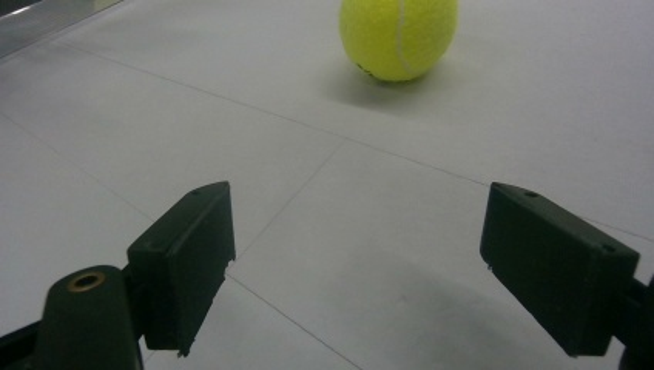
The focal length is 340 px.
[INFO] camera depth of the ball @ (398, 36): 17.1 cm
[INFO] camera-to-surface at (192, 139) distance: 20.4 cm
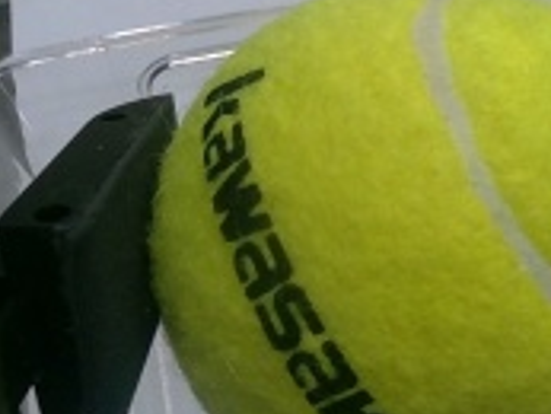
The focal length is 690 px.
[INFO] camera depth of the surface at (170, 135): 10.7 cm
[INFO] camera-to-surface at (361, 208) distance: 7.2 cm
